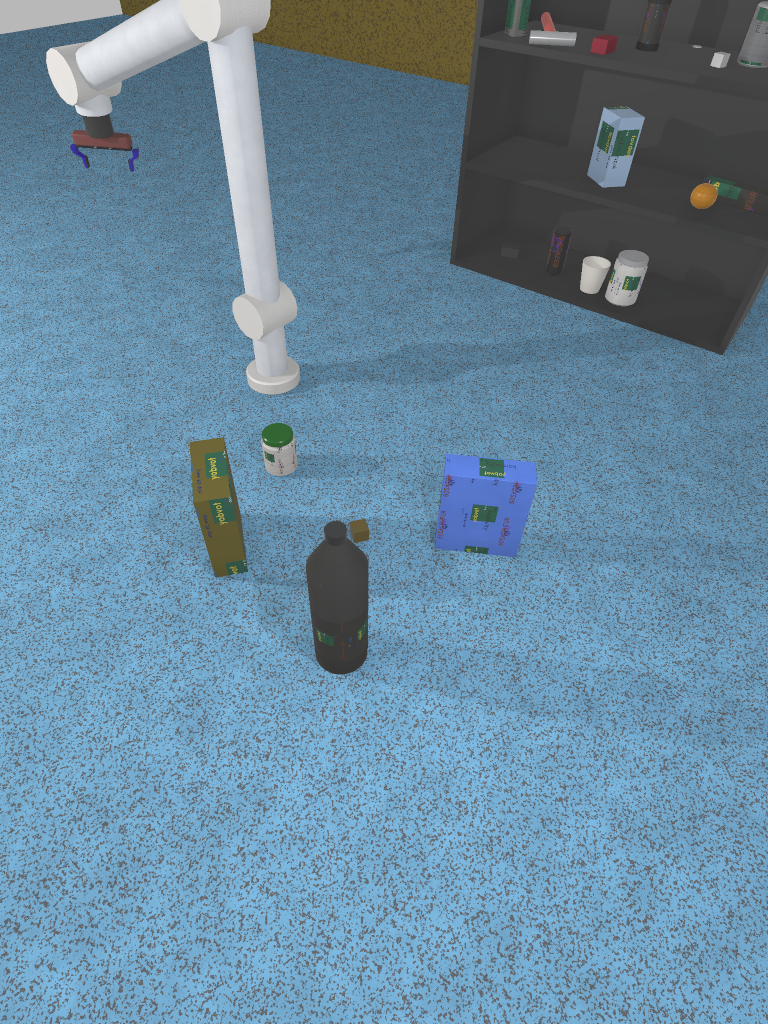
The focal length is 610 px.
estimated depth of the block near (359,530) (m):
1.17
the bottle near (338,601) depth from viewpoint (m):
0.85
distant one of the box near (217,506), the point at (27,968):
box near (217,506)
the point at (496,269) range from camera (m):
1.94
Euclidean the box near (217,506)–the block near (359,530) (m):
0.29
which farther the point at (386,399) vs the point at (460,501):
point at (386,399)
